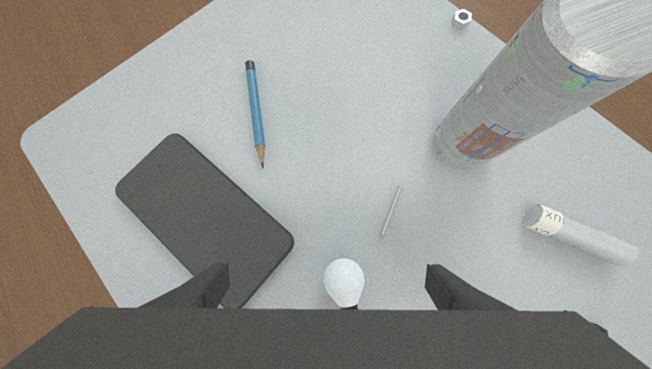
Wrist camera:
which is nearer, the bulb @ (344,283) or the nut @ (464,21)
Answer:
Checking the bulb @ (344,283) against the nut @ (464,21), the one with less depth is the bulb.
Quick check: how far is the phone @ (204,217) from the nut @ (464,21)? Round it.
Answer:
The estimated distance from the nut @ (464,21) to the phone @ (204,217) is 31 centimetres.
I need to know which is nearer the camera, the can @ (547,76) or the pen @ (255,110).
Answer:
Of the can @ (547,76) and the pen @ (255,110), the lower depth value goes to the can.
